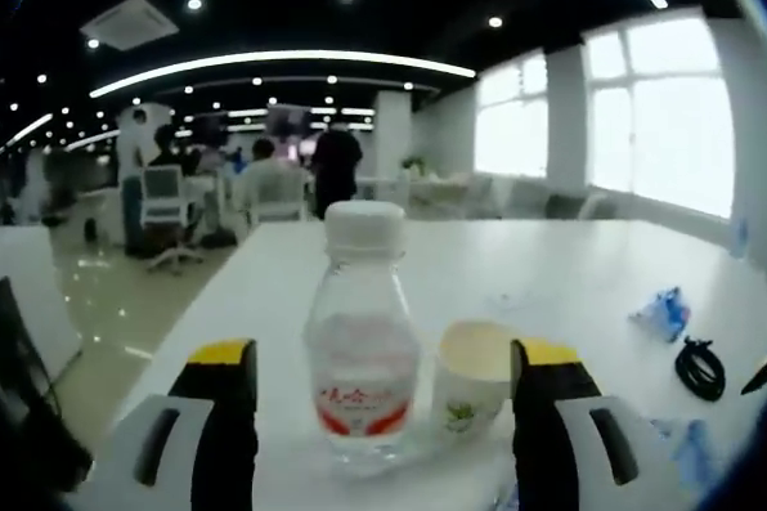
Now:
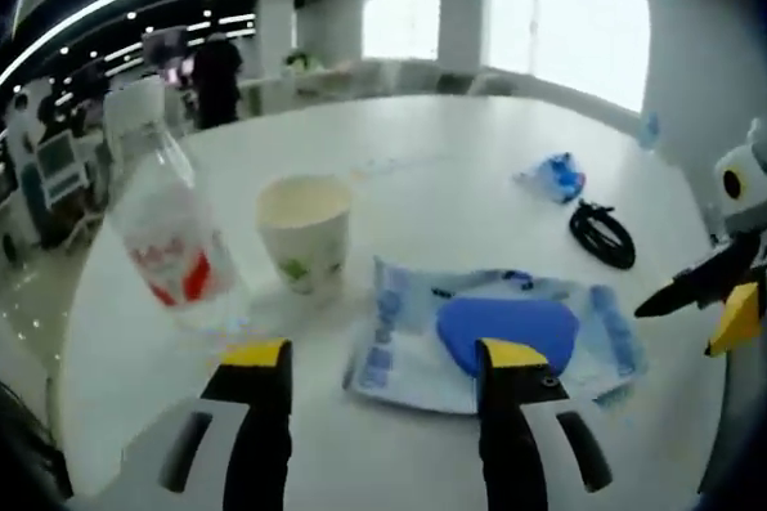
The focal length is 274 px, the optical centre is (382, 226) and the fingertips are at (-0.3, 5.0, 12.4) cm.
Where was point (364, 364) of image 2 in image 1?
[509, 498]
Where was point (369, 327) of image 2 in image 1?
[511, 464]
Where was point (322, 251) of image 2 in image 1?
[493, 402]
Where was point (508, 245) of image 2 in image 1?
[627, 389]
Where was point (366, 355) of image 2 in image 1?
[511, 491]
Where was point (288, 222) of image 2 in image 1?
[468, 371]
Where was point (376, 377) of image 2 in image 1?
[514, 508]
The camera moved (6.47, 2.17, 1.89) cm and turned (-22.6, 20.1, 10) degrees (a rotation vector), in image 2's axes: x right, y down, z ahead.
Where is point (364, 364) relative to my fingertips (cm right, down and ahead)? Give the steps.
Same point in image 1: (509, 498)
Lens distortion: too large to triangulate
Depth by eye: about 14.4 cm
Right of the camera: about -1.0 cm
Down from the camera: about 7.9 cm
From the fingertips = (right, down, depth) - fingertips = (-1.0, 7.9, 14.4) - (-0.3, 5.0, 12.4) = (-0.7, 2.9, 2.0) cm
Would closing now pinch that exact spot? no
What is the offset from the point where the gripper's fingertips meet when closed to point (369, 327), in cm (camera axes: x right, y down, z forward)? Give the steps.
Same point in image 1: (511, 464)
Lens distortion: too large to triangulate
Depth by eye: about 16.1 cm
Right of the camera: about -0.8 cm
Down from the camera: about 6.2 cm
From the fingertips = (right, down, depth) - fingertips = (-0.8, 6.2, 16.1) - (-0.3, 5.0, 12.4) = (-0.5, 1.2, 3.7) cm
Would closing now pinch that exact spot? no
